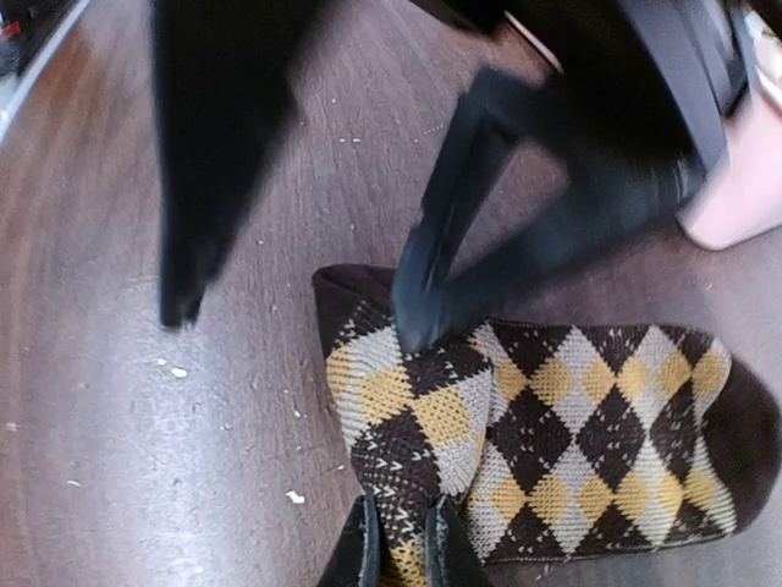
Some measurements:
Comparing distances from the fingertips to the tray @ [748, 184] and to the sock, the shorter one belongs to the sock.
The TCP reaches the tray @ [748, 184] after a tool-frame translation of 155 mm right, 77 mm up and 80 mm forward.
